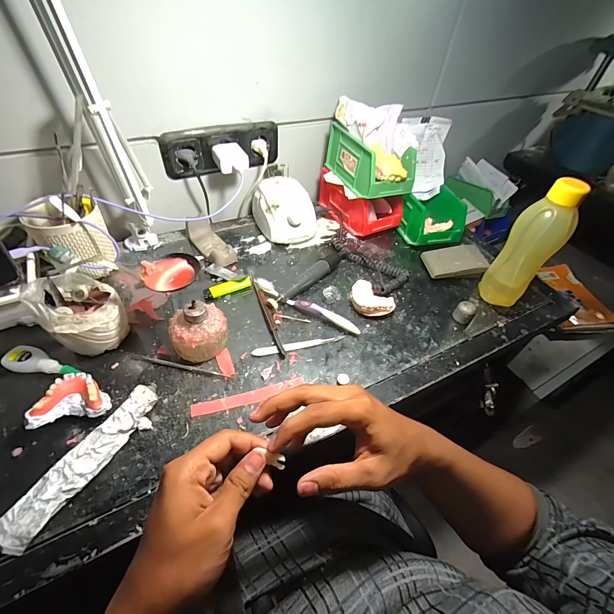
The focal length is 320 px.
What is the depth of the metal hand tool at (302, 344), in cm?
46.7
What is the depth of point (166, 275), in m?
0.401
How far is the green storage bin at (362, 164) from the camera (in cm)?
61.5
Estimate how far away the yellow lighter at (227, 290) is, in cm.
53.1
